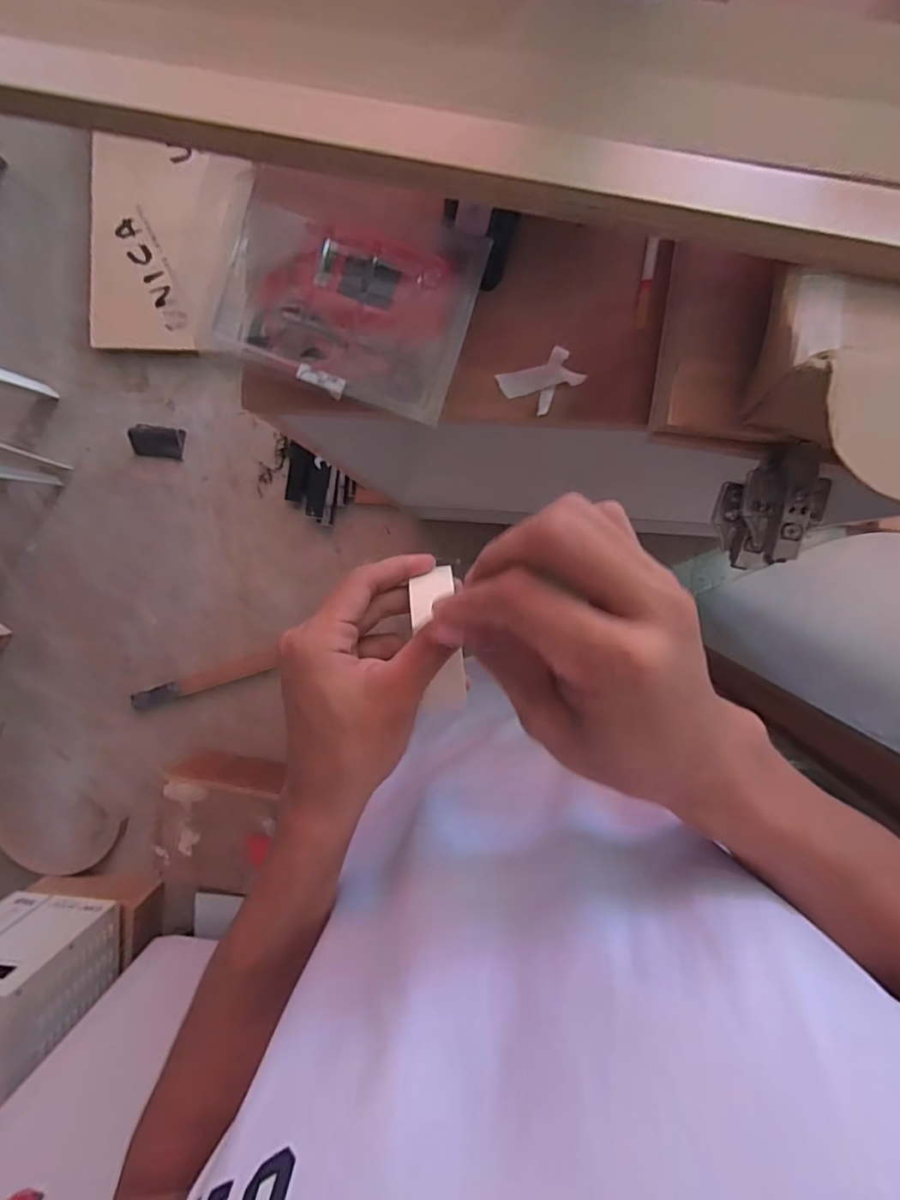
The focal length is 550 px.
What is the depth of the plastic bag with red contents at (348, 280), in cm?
37.2
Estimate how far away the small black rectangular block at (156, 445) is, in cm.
142.8
